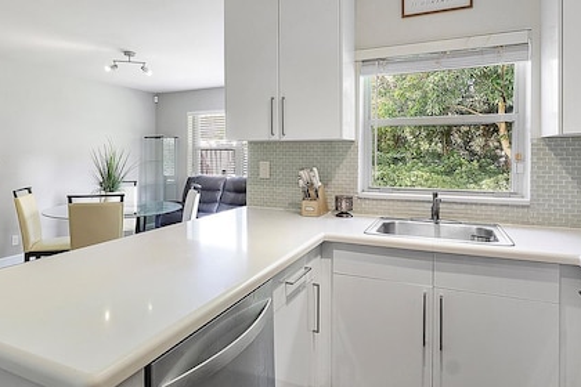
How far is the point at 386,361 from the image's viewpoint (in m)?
1.86

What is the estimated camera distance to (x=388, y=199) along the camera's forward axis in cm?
237

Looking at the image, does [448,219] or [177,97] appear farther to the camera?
[177,97]

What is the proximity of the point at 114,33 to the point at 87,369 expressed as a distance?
10.4ft

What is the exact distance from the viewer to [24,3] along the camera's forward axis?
7.82 feet

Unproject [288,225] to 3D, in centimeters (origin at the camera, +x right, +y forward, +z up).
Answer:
(-2, 204, -17)

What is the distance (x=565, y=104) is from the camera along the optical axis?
1691 millimetres

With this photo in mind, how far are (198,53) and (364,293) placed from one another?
119 inches

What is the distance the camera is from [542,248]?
1646mm

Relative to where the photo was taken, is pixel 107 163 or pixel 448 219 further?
pixel 107 163

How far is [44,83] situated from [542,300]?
5194 mm

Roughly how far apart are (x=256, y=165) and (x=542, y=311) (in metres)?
1.78

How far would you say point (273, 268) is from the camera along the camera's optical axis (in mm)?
1327

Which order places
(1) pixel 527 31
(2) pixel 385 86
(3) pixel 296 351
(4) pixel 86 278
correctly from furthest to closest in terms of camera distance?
1. (2) pixel 385 86
2. (1) pixel 527 31
3. (3) pixel 296 351
4. (4) pixel 86 278

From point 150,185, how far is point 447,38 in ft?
16.6

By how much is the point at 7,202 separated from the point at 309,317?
407cm

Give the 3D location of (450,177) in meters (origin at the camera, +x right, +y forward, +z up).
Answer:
(0.95, 2.36, 0.11)

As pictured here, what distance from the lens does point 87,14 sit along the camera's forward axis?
2617mm

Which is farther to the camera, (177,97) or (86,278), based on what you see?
(177,97)

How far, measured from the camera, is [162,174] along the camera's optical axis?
598cm

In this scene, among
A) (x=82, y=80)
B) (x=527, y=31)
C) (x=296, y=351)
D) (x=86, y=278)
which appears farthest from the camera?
(x=82, y=80)

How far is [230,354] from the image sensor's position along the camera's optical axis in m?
1.06

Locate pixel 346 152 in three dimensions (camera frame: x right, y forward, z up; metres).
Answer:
(0.35, 2.45, 0.27)
